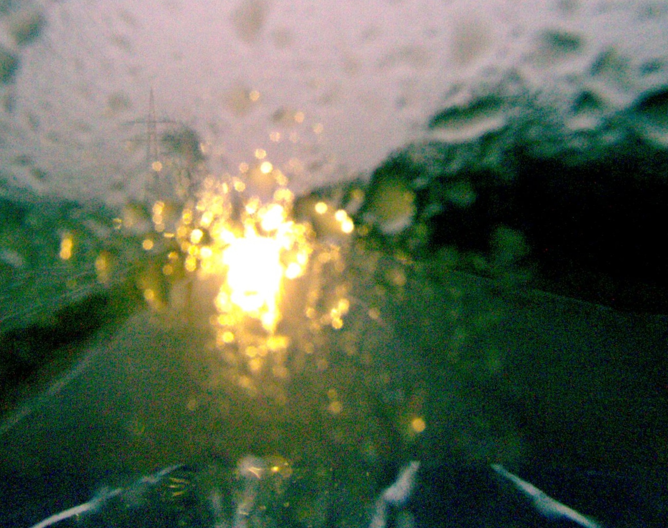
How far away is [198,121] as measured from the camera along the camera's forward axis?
32634 millimetres

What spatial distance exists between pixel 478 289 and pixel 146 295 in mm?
7870

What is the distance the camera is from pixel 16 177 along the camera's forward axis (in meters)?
9.54

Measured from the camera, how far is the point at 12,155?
8484mm

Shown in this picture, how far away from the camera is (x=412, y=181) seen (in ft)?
115

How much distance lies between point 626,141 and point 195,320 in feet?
43.5

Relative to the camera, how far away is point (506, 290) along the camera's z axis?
11.6 metres

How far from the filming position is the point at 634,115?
13.2 meters

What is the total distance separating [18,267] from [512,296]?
36.2m

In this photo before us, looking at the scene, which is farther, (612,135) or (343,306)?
(612,135)

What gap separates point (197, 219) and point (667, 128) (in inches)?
1038

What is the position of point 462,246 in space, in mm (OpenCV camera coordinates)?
(6217, -924, 25025)

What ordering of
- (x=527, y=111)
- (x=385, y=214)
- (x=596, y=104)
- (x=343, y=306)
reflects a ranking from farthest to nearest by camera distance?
(x=385, y=214)
(x=527, y=111)
(x=596, y=104)
(x=343, y=306)

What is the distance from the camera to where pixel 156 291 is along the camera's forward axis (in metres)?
11.9

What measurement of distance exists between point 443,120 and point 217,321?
3246 centimetres

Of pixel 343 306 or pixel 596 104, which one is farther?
pixel 596 104

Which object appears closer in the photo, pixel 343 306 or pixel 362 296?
pixel 343 306

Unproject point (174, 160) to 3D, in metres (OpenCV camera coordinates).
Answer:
(-10.99, -7.08, 30.50)

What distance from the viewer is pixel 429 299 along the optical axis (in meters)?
10.3

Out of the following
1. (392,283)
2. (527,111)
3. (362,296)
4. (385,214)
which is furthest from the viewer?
(385,214)

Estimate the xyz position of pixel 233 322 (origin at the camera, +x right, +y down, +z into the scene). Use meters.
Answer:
(-1.76, 1.00, 7.97)

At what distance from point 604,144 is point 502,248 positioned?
6.50m

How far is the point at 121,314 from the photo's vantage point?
8.89 metres
